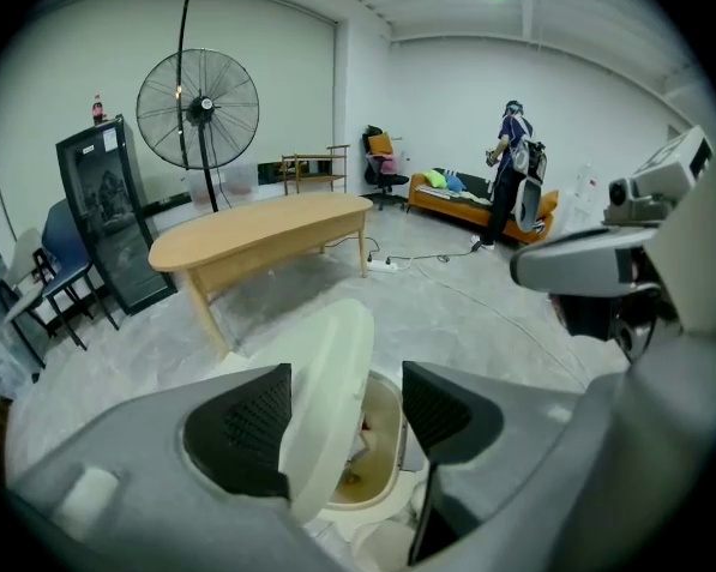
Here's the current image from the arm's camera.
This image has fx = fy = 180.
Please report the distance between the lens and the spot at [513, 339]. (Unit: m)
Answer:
0.790 m
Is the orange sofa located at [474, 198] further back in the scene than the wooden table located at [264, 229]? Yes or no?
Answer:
yes
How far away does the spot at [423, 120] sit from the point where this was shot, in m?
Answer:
1.955 m
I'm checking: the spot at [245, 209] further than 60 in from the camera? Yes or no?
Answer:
no
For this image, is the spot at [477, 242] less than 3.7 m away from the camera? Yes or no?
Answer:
yes
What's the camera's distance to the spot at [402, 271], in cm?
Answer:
121.4 cm
